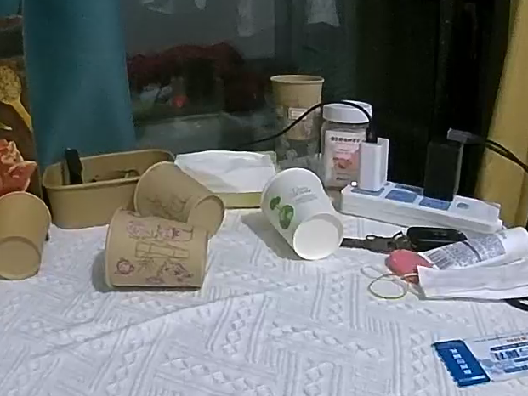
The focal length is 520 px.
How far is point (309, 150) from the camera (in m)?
0.697
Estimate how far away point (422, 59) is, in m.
1.027
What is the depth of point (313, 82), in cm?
65.9
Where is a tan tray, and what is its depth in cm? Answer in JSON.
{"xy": [76, 206], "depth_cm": 60.1}
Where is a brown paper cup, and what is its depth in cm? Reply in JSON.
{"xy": [147, 251], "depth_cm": 44.6}
